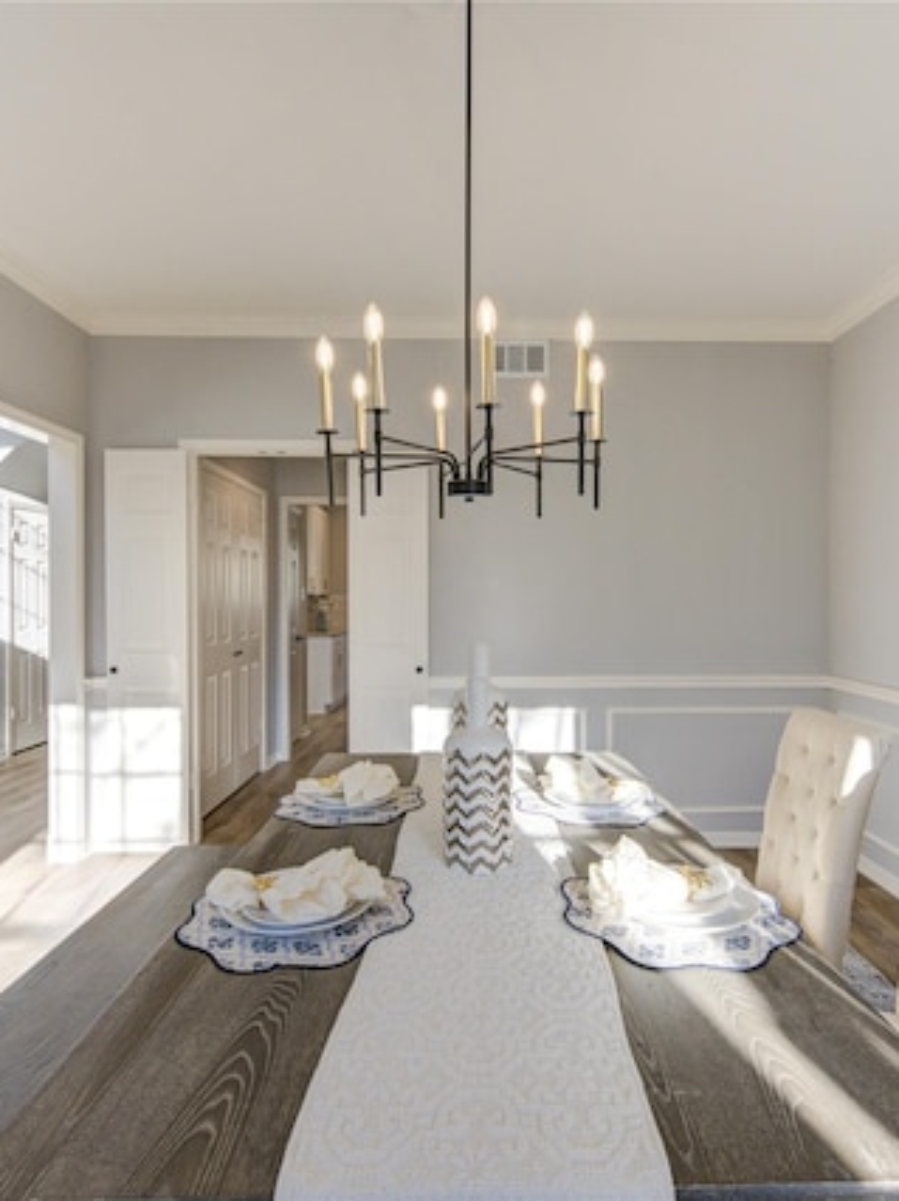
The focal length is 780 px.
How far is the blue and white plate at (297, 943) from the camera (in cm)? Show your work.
Edge pixels: (175, 941), (413, 915)
Physical size ≈ 39.5 cm
Size in pixels = √((413 - 175)² + (941 - 915)²) = 239 px
Depth = focal length · physical size / size in pixels = 780 · 39.5 / 239 = 128.9 cm
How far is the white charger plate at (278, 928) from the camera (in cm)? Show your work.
Edge pixels: (215, 917), (370, 908)
Physical size ≈ 25.9 cm
Size in pixels = √((370 - 215)² + (917 - 908)²) = 155 px
Depth = focal length · physical size / size in pixels = 780 · 25.9 / 155 = 130.3 cm
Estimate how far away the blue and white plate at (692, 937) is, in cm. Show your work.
Edge pixels: (564, 919), (799, 931)
Physical size ≈ 38.8 cm
Size in pixels = √((799 - 564)² + (931 - 919)²) = 235 px
Depth = focal length · physical size / size in pixels = 780 · 38.8 / 235 = 128.8 cm
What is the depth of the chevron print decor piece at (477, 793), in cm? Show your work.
Edge pixels: (472, 712), (472, 873)
Physical size ≈ 32.8 cm
Size in pixels = 873 - 712 = 161 px
Depth = focal length · physical size / size in pixels = 780 · 32.8 / 161 = 158.9 cm
